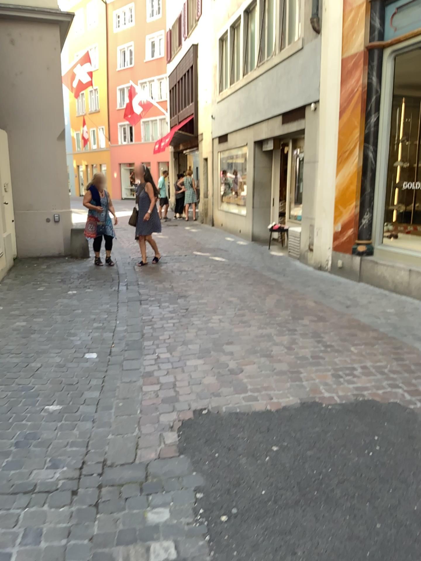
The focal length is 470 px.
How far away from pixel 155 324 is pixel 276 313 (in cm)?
126

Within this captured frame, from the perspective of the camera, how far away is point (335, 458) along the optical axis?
2320mm

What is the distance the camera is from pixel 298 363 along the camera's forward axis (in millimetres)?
3539

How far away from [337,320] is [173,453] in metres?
2.74

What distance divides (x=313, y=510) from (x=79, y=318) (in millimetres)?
3323

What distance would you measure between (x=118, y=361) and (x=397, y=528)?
231cm

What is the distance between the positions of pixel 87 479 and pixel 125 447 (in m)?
0.30

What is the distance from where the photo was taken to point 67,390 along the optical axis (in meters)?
3.12

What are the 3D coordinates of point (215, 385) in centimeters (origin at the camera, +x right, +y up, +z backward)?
(2, -72, -316)

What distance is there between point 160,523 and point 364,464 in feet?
3.32

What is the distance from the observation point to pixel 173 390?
122 inches

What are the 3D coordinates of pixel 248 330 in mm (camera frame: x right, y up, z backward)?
(334, -478, -4316)

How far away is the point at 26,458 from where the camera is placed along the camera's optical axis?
235 centimetres

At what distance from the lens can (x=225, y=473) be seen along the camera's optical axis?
222 centimetres

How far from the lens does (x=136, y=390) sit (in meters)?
3.12

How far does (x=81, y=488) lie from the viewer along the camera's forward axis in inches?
84.2

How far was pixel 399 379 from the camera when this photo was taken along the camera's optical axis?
3.27 metres

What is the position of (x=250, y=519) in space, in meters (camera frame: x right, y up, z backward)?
(0.16, -0.99, -1.93)
